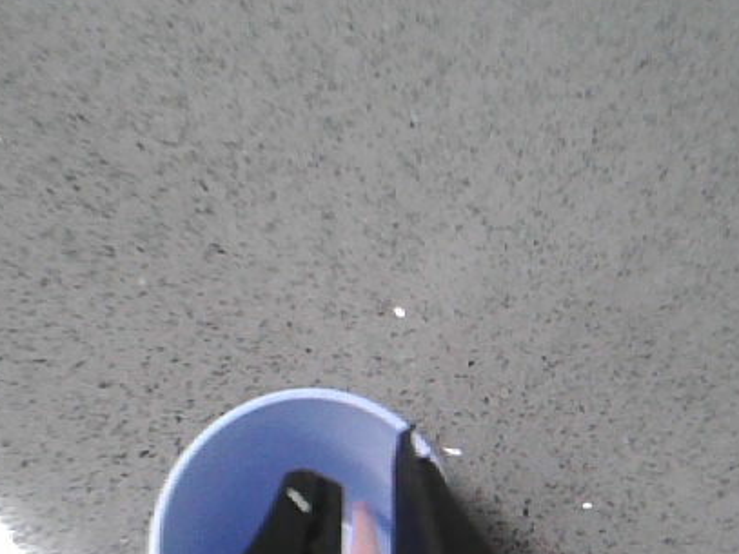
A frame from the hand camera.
depth from camera for the spot at [692, 329]
I need it in inches. Roughly is fine. Answer: 15 inches
Identify whichever of the spot at [213, 376] and the spot at [427, 28] lies farther from the camera. Answer: The spot at [427, 28]
What's the depth to the spot at [667, 395] (inches)? Roughly is fine. Answer: 14 inches
Is the spot at [407, 222] less than 30 inches from the camera? Answer: Yes
Need depth of the spot at [656, 197] from the camera. I need it in inches. Roughly is fine. Answer: 16 inches
What's the camera's distance to the spot at [95, 211] (inches)? Roughly is fine. Answer: 15 inches
